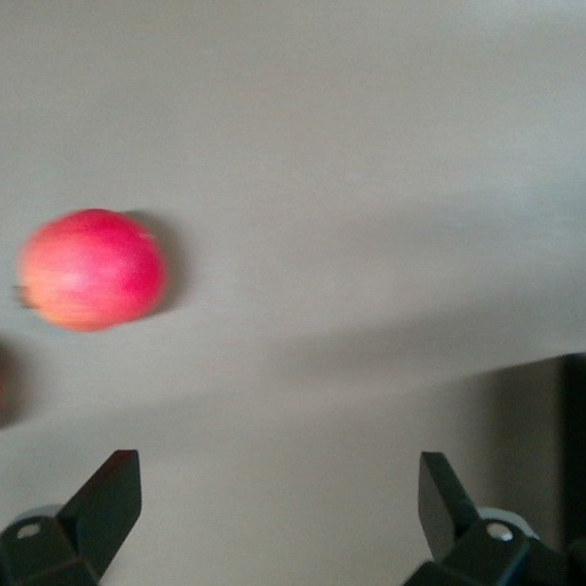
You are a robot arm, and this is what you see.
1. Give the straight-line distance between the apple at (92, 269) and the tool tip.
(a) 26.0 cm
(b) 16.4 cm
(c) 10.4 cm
(b)
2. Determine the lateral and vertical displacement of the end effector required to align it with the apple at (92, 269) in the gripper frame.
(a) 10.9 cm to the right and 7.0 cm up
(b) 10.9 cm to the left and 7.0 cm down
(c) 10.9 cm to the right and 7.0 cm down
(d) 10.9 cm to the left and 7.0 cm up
(d)
